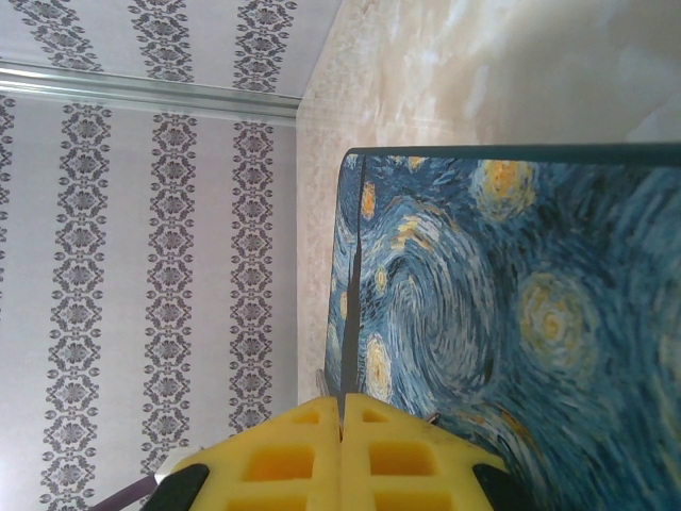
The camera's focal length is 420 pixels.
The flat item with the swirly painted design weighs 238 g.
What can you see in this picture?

I can see yellow gripper fingers, a flat item with a swirling blue and yellow painted design, a pale marbled surface and a wall with patterned wallpaper.

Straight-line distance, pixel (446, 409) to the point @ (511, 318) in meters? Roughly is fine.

0.03

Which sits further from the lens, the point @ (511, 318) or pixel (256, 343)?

pixel (256, 343)

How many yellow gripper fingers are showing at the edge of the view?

There are two yellow gripper fingers showing.

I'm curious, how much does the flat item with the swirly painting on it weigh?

It weighs 238 g.

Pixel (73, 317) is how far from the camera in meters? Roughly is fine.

0.64

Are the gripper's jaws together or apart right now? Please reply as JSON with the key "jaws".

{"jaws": "together"}

